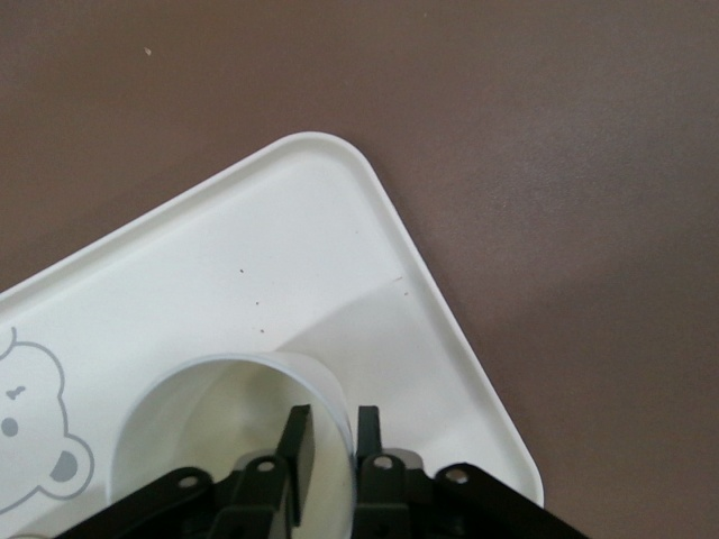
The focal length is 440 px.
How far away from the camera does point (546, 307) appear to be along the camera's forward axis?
0.702 ft

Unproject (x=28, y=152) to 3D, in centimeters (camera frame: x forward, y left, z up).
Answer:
(22.9, 17.8, 6.4)

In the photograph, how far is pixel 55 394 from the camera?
8.72 inches

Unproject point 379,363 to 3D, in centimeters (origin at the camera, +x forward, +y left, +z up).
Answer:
(21.4, -0.8, -4.5)

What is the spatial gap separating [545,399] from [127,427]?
182mm

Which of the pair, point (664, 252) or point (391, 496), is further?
point (664, 252)

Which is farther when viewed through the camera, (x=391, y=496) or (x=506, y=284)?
(x=506, y=284)

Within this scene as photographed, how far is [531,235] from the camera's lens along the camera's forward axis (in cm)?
21.6

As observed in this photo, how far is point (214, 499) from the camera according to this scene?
0.110 meters

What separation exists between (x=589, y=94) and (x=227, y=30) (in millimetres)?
190

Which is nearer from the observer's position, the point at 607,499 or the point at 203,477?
the point at 203,477

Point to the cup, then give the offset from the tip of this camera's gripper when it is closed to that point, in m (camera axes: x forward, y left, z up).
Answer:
[215,421], offset (0.026, 0.054, -0.006)

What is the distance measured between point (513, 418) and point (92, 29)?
0.298 metres

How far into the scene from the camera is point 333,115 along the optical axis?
0.733 feet

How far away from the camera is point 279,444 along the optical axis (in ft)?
0.433

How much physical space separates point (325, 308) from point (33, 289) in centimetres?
15.1

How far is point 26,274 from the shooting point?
226mm

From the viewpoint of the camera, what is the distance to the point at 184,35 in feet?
0.750
